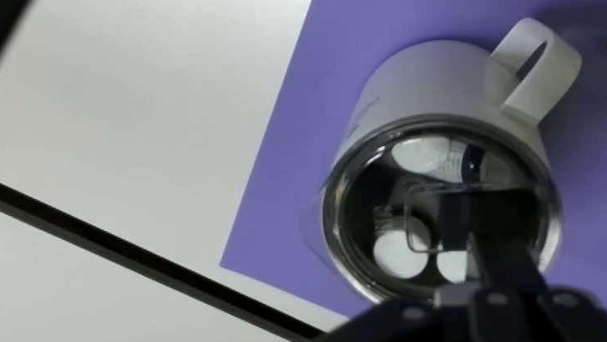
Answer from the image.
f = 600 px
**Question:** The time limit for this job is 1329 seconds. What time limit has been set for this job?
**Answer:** The time limit for this job is 1329 seconds.

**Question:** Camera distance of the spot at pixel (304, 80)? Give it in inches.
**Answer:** 11.8 inches

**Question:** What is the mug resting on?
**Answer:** The mug is on a flat purple sheet or mat.

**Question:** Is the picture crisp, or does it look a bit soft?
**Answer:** The picture looks somewhat soft and blurry.

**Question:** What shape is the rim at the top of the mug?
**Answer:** The rim of the mug is round.

